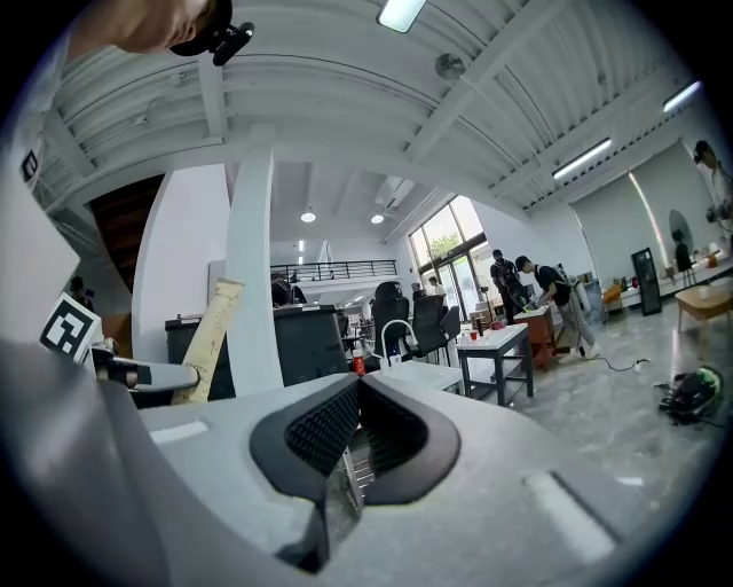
Q1. Which one is farther, camera-wise: the spot at (448, 397) or the spot at (268, 367)?
A1. spot at (268, 367)

Q2. Estimate depth: the spot at (450, 350). [centimetres] Leave out the unit.
A2. 205.5

Q3. please estimate depth for the spot at (462, 225)
[centimetres] Leave out the unit.
A3. 476.2

Q4. Measure the spot at (294, 414) to the spot at (289, 394), straight line. [centimetres] Leave out the unit.
A4. 1.7

Q5. Can you tell how far the spot at (289, 394) is from the camera? [centimetres] Leave out the unit.
A5. 7.6

Q6. Under 3.4 centimeters from the camera, the spot at (294, 414)? Write 1 for yes and 0 for no.
A6. 0

Q7. dist the spot at (450, 350) to the spot at (462, 225)? [centimetres] Leave out the unit.
A7. 436.9

Q8. Say the depth of the spot at (514, 251). [centimetres] Leave out the unit.
A8. 334.0

